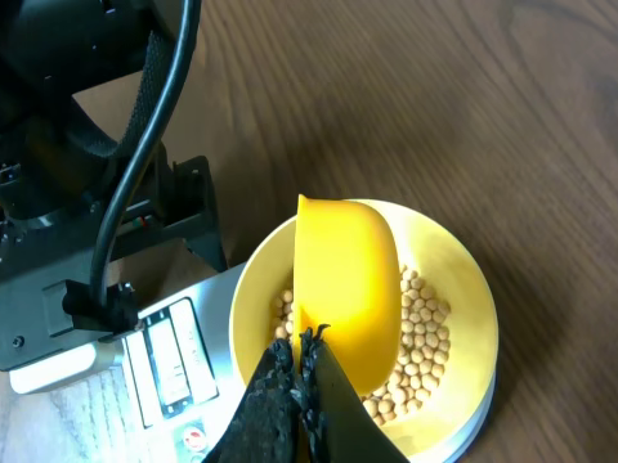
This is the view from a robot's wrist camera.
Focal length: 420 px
<question>What's the depth of pixel (453, 381) in this frame? Report lengths in m. Just the number.</question>
<answer>0.193</answer>
<question>For this image, determine the depth of pixel (429, 189). Report lengths in m. Just the number.</question>
<answer>0.299</answer>
<question>Work out how much farther pixel (509, 102) lies from the camera than pixel (39, 277) does. Report lengths in m. Just the number.</question>
<answer>0.141</answer>
<question>Find the distance between pixel (377, 117) and the camera. Report lengths in m. Just the number.</question>
<answer>0.328</answer>
<question>Based on this photo, what's the distance between pixel (274, 205) and pixel (39, 277)? Report lengths in m. Just the number.</question>
<answer>0.171</answer>
<question>Let me know whether pixel (0, 242) is farther from the camera than 0.5 meters. Write 1 for yes and 0 for no.</question>
<answer>0</answer>
<question>How far away from the viewer does pixel (274, 205) sit? Report lengths in m. Just the number.</question>
<answer>0.314</answer>
<question>Please determine how far apart pixel (429, 189) and pixel (0, 242) are. Report lengths in m. Just the number.</question>
<answer>0.263</answer>
